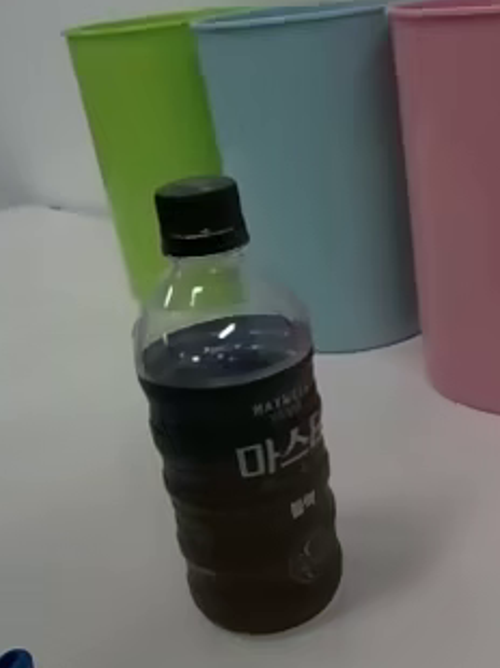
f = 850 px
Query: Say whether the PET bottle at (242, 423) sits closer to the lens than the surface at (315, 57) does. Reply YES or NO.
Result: YES
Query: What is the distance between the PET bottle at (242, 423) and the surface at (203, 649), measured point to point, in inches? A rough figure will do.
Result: Around 4 in.
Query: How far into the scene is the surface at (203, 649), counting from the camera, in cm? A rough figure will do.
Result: Looks like 35 cm.
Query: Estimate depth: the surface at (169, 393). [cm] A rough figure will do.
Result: I'd estimate 31 cm.
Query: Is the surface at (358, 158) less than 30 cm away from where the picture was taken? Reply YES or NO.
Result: NO
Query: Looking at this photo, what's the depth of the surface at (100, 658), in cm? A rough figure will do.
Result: Approximately 35 cm.
